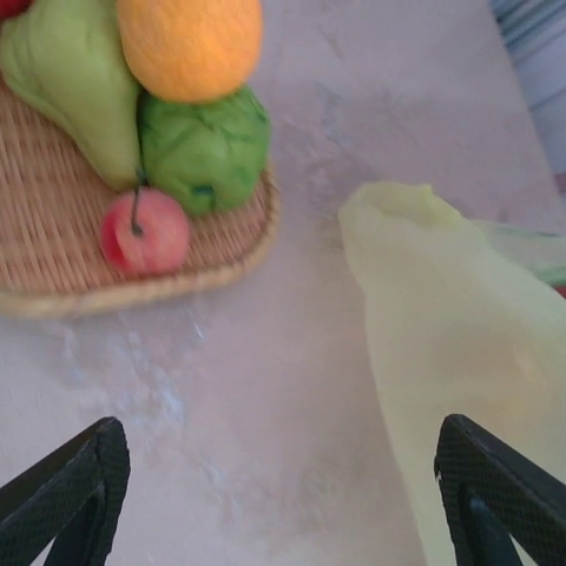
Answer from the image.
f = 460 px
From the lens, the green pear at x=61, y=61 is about 0.197 m away.
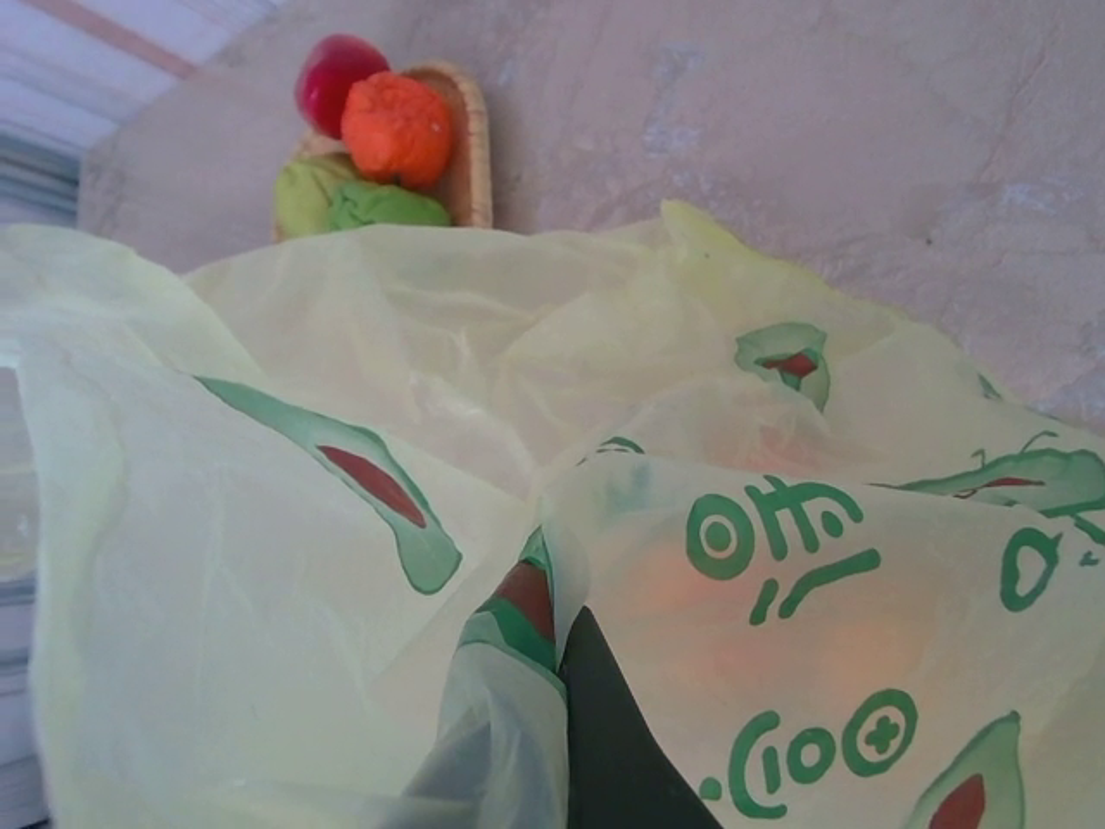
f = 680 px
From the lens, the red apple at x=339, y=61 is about 0.373 m away.
